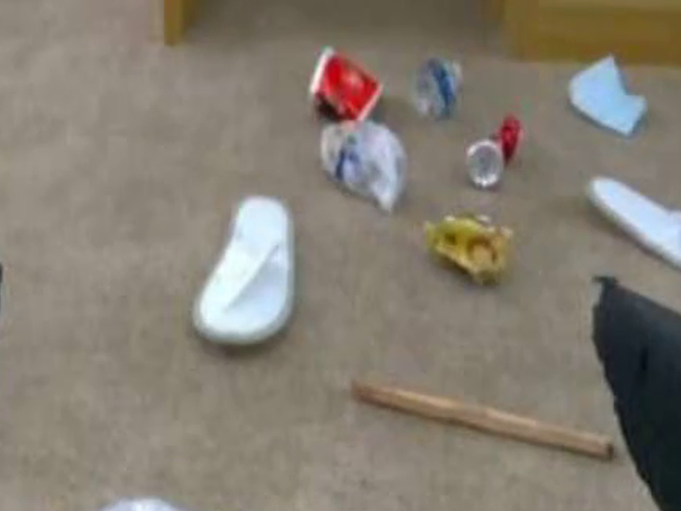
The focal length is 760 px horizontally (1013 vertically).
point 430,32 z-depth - 161 cm
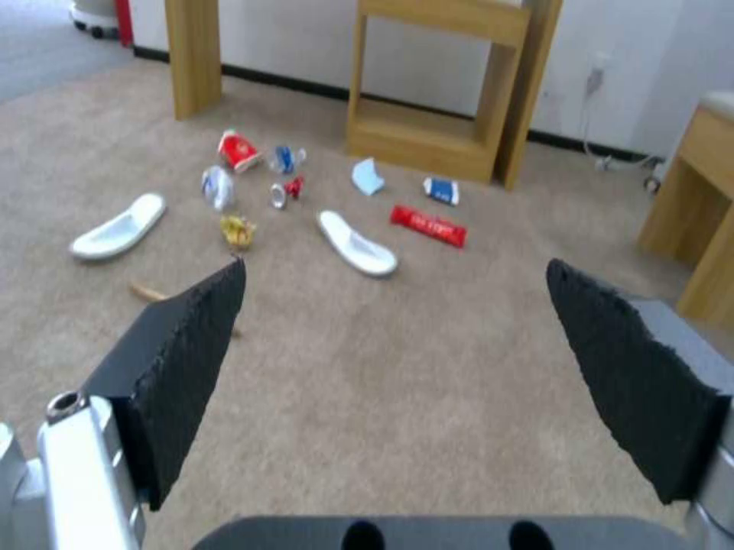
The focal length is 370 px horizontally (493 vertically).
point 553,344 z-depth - 84 cm
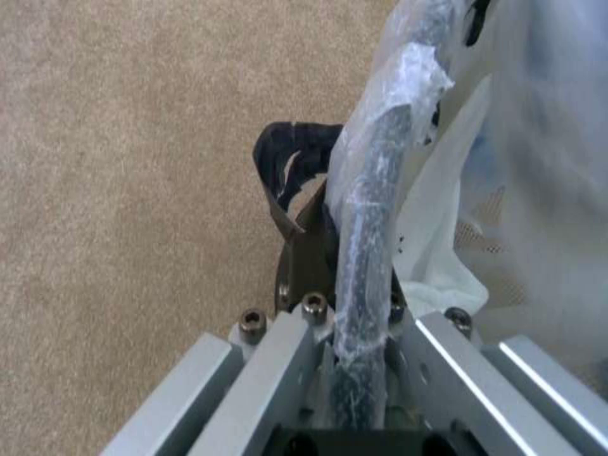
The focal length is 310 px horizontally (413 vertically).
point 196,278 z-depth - 36 cm
